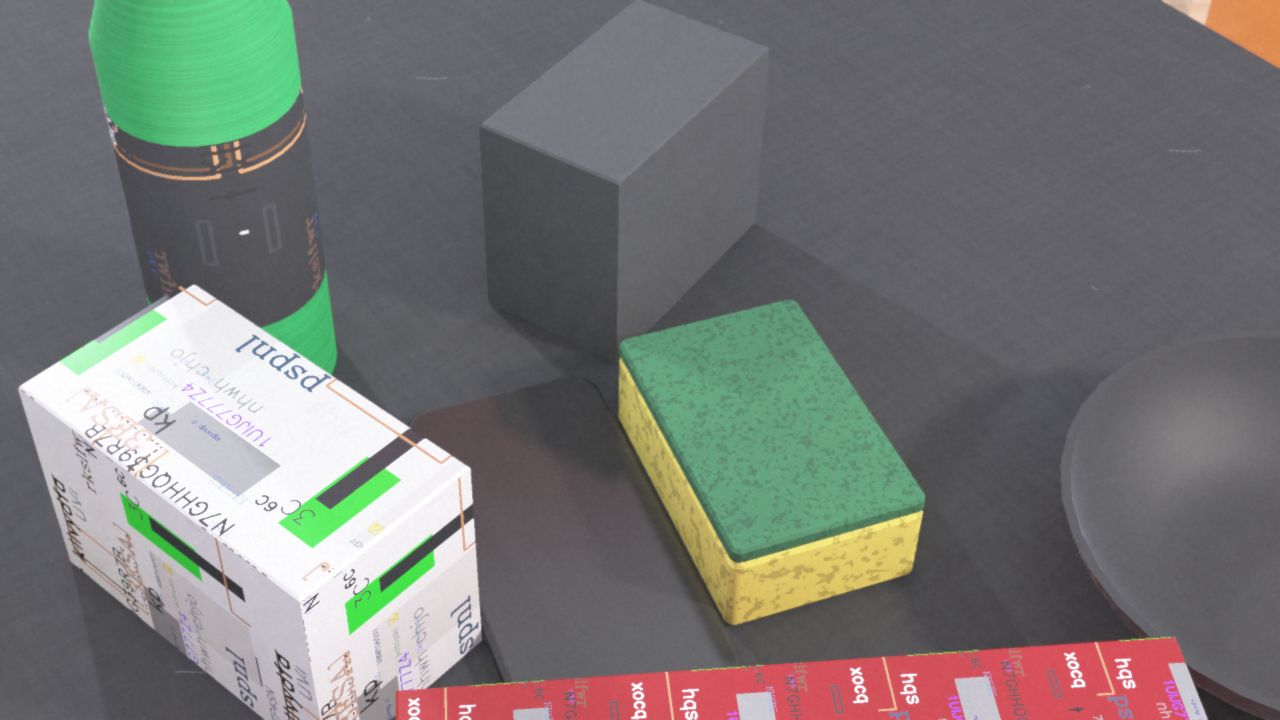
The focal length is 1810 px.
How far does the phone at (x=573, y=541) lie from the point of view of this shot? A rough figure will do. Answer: 567 millimeters.
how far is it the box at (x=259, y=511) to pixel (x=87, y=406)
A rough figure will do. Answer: 67 millimeters.
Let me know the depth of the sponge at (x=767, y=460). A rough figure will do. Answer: 556 millimeters.
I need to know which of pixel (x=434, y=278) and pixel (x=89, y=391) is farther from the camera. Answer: Pixel (x=434, y=278).
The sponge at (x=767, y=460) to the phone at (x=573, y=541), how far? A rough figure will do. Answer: 67 millimeters.
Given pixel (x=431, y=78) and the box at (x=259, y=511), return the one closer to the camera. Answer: The box at (x=259, y=511).
